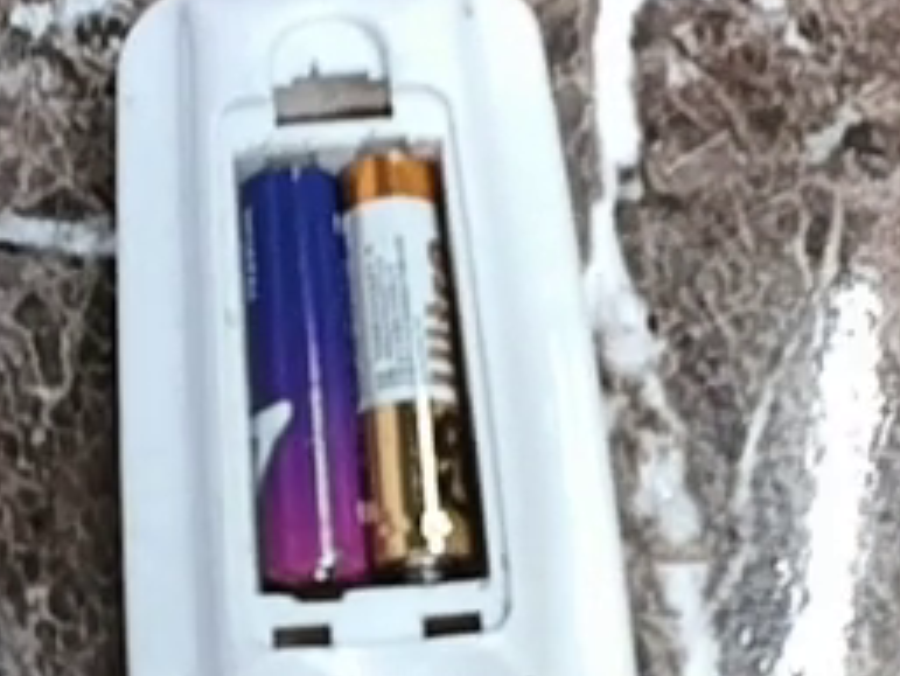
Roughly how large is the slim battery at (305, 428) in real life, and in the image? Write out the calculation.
True size: about 4.3 cm
Edge pixels: (290, 168), (315, 591)
Apparent size = sqrt((315 - 290)^2 + (591 - 168)^2) = 424 px
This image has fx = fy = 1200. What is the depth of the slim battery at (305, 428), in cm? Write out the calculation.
Distance from the camera = focal length * true size / apparent size = 1200 * 4.3 / 424 = 12.2 cm
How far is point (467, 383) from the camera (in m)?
0.116
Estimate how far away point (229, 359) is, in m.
0.117
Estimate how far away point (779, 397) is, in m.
0.131
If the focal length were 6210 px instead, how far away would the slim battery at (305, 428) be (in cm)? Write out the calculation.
Distance from the camera = focal length * true size / apparent size = 6210 * 4.3 / 424 = 63.0 cm
